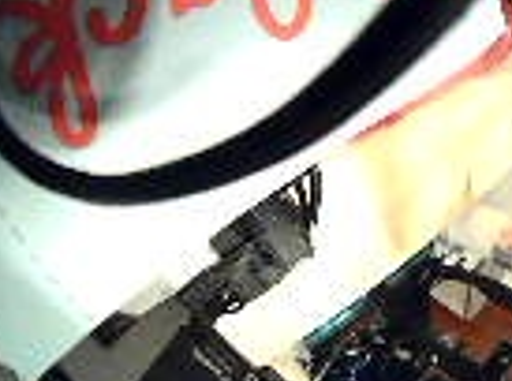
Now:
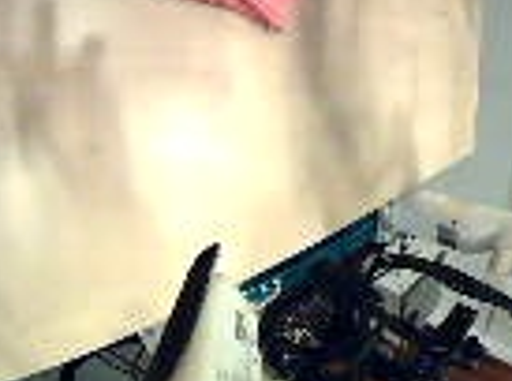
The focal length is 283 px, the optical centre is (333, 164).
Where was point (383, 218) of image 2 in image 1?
[439, 239]
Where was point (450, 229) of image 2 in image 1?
[507, 253]
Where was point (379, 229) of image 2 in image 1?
[436, 247]
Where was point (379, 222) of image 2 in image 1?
[436, 243]
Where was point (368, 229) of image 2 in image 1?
[425, 254]
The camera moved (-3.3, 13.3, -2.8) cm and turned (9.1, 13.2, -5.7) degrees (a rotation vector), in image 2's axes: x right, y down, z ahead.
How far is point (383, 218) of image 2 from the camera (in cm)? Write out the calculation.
In image 1: (439, 239)
Lens distortion: too large to triangulate
Depth ≈ 56.7 cm
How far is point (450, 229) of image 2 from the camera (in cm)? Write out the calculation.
In image 1: (507, 253)
Lens distortion: too large to triangulate
Depth ≈ 48.3 cm
